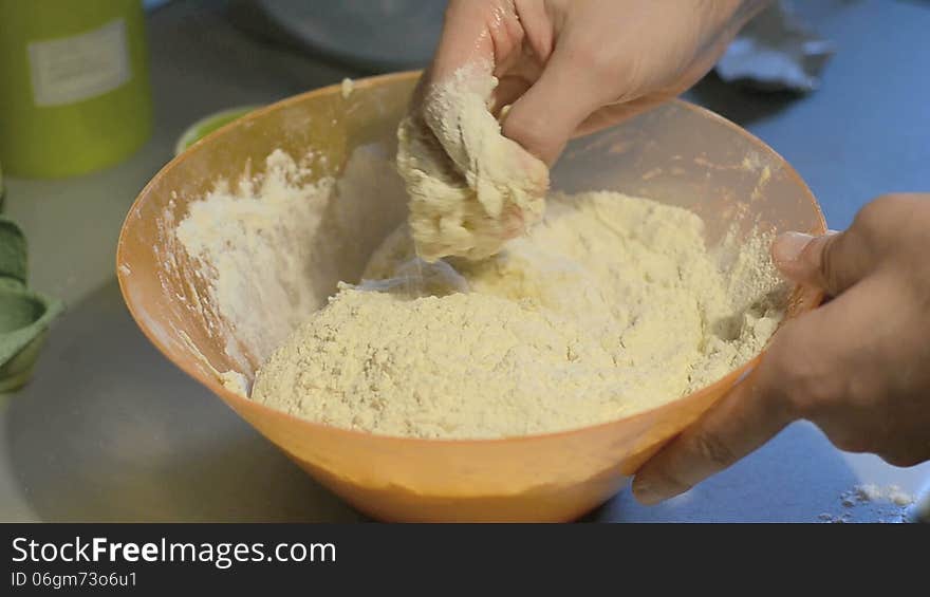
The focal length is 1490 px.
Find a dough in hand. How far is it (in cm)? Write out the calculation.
Location: (465, 172)
Edges: (450, 79), (482, 257)
Apparent span = sqrt((482 - 450)**2 + (257 - 79)**2) = 181 px
Actual span ~ 7.4 cm
Depth = focal length * actual span / apparent span = 1490 * 7.4 / 181 = 60.9 cm
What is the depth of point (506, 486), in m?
0.541
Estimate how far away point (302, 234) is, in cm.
69.1
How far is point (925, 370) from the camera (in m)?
0.522
